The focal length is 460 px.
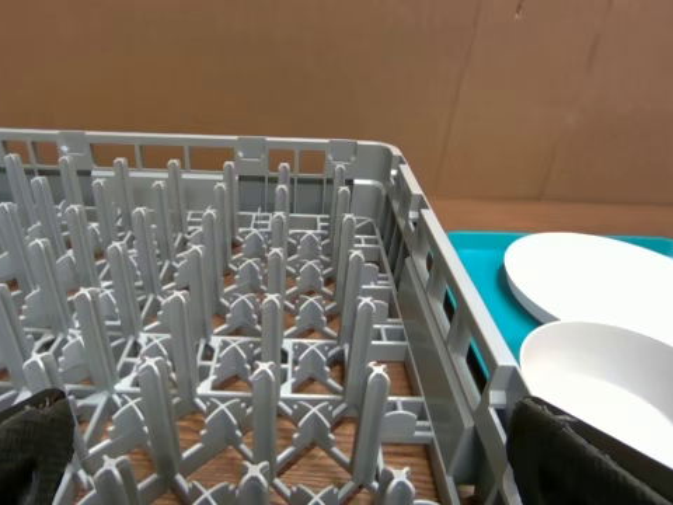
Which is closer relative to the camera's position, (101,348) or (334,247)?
(101,348)

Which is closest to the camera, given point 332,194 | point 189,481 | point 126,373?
point 189,481

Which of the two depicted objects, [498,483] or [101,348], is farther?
[101,348]

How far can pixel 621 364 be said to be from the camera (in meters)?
0.326

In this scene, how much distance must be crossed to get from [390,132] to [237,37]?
0.215 m

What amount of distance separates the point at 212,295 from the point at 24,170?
0.963 feet

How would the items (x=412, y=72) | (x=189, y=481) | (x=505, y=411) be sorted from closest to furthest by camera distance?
(x=505, y=411)
(x=189, y=481)
(x=412, y=72)

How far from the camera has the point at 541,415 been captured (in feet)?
0.291

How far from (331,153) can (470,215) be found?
21.6cm

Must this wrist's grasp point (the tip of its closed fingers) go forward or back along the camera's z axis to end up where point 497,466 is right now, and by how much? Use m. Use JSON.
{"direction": "forward", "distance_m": 0.117}

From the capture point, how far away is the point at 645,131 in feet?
1.964

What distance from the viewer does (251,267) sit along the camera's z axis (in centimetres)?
36.5

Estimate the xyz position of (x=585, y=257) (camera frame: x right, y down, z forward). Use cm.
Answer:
(24.5, 0.5, 47.3)

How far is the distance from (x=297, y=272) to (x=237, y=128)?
259 mm

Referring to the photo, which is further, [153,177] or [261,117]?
[261,117]

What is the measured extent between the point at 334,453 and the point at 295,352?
8.1 cm

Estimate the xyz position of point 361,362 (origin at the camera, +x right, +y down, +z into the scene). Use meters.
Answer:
(0.014, 0.065, 0.270)

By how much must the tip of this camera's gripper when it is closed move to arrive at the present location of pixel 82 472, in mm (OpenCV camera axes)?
(-120, 78, 125)

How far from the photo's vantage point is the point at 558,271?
45.5 centimetres

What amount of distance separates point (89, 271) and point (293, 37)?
34.4cm

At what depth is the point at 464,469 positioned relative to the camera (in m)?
0.246

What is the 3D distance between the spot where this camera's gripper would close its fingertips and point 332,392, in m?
0.211

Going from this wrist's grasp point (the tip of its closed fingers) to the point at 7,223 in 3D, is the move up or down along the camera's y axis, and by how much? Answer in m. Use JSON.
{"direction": "up", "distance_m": 0.058}

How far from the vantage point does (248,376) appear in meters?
0.298

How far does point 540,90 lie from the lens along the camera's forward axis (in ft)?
1.848

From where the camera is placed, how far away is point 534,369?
31.5cm

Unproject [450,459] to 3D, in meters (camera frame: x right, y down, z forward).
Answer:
(0.061, 0.112, 0.253)
